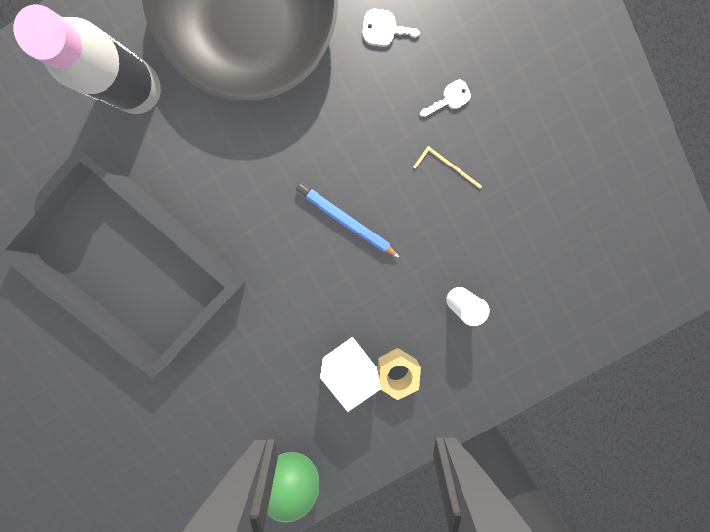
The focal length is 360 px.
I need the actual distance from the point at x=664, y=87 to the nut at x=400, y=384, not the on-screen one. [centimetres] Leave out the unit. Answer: 149.3
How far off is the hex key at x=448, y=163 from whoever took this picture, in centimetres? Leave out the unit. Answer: 32.2
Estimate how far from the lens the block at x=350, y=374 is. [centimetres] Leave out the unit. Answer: 30.6
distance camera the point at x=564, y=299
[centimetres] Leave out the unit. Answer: 34.9
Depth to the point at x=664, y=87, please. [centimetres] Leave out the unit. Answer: 119.9
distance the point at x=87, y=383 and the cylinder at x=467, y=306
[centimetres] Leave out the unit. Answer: 36.8
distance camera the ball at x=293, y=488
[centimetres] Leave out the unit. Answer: 31.7
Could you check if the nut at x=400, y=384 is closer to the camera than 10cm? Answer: no
